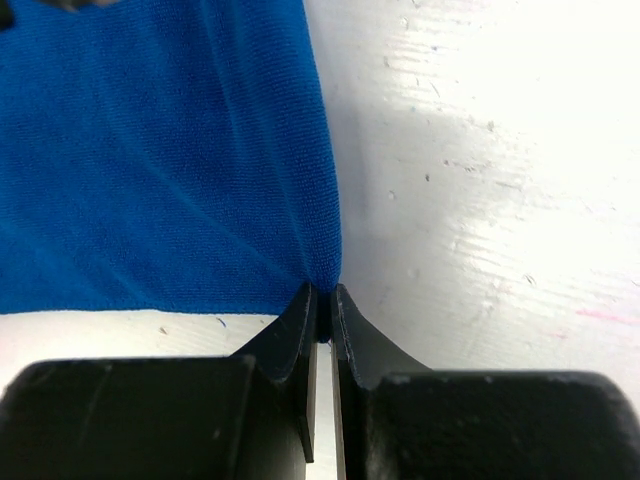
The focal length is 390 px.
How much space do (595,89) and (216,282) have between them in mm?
155

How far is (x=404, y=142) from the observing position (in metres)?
0.140

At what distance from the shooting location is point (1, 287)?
0.193 meters

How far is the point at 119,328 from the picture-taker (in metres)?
0.190

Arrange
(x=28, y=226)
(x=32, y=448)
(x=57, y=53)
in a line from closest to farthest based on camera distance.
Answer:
(x=32, y=448)
(x=57, y=53)
(x=28, y=226)

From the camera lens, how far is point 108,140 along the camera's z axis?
6.35 inches

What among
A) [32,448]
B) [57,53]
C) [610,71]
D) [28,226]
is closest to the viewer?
[32,448]

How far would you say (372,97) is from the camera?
138mm

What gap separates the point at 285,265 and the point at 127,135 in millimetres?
83

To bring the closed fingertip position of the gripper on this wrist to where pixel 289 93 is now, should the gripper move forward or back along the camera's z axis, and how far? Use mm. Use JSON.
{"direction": "back", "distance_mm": 19}

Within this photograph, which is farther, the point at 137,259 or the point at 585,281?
the point at 137,259

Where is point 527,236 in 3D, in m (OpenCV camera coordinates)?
(0.072, -0.004, 0.141)

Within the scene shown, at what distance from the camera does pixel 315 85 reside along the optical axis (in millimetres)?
130

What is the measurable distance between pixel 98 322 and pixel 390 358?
0.551 ft

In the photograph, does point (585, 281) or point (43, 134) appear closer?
point (585, 281)

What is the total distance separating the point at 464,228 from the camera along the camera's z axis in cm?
14.5

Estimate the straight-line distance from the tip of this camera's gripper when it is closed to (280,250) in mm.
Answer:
24

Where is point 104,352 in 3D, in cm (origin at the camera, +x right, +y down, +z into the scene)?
(-11.3, 5.4, 19.7)

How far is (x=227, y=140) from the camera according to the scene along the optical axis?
0.150 meters

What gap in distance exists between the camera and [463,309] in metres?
0.154

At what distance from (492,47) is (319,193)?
2.91 inches

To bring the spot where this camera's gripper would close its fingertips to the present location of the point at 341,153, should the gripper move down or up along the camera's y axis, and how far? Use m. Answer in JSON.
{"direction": "up", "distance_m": 0.052}

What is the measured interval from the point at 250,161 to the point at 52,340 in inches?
5.88

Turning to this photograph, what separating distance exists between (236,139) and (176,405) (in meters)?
0.130

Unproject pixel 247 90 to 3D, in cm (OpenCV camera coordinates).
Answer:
(-2.8, -5.5, 13.8)

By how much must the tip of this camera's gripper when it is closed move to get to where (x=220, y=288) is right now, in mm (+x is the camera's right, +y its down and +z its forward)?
(-45, 0, 19)

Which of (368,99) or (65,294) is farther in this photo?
(65,294)
